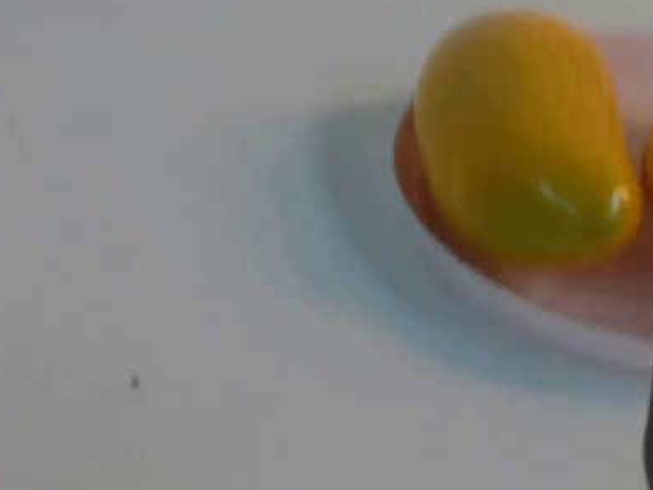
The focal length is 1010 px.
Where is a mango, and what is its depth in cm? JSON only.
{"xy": [531, 180], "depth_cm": 28.4}
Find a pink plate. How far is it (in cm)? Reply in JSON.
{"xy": [606, 311], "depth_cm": 30.0}
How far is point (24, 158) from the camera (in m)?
0.386
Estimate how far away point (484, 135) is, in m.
0.297
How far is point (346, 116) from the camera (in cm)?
39.8
